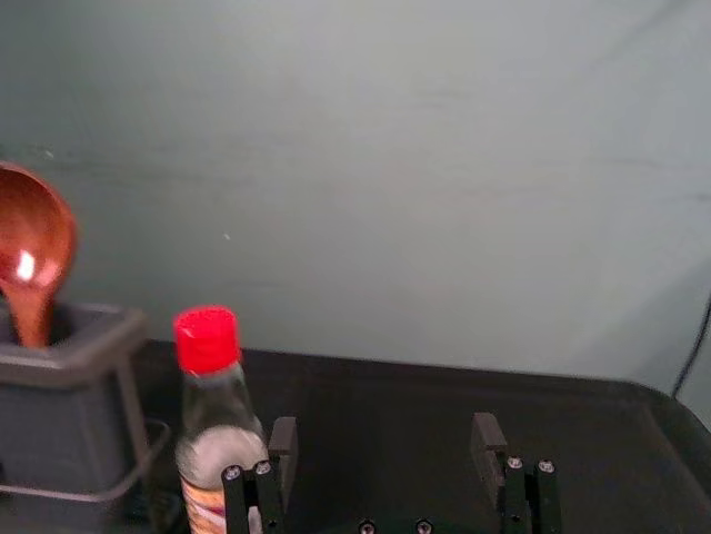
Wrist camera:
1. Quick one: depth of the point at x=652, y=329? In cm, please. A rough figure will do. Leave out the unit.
75
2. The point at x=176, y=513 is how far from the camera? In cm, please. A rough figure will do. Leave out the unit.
30
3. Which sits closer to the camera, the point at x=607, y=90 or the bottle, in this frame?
bottle
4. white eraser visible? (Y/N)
N.
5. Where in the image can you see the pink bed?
Not found.
